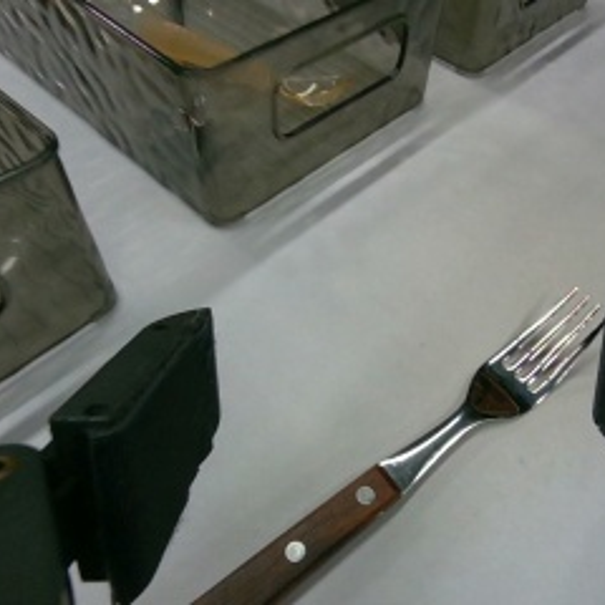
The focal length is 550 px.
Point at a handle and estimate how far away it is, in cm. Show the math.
Position in the image: (281, 563)
Endpoints: (286, 533), (314, 569)
Apparent size = √((314 - 286)² + (569 - 533)²) = 46 px
Actual size ≈ 1.3 cm
Depth = focal length × actual size / apparent size = 550 × 1.3 / 46 = 15.5 cm
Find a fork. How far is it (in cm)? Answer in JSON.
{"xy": [523, 371], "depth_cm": 21.2}
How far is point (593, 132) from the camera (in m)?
0.309
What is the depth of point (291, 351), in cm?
21.1
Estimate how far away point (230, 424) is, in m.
0.192
